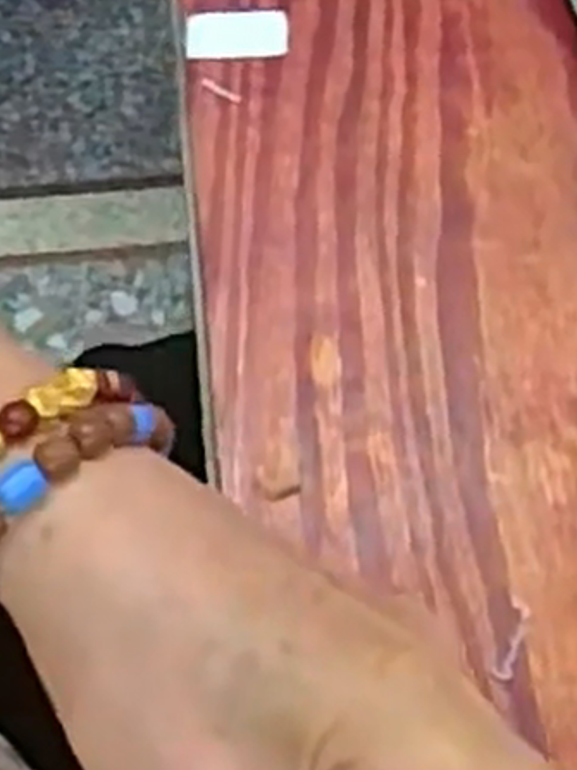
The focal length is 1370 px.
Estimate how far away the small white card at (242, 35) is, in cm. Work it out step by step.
Edges: (183, 37), (290, 33)
Physical size ≈ 3.5 cm
Apparent size = √((290 − 183)² + (37 − 33)²) = 107 px
Distance from the camera = focal length × physical size ÷ apparent size = 1370 × 3.5 ÷ 107 = 44.8 cm
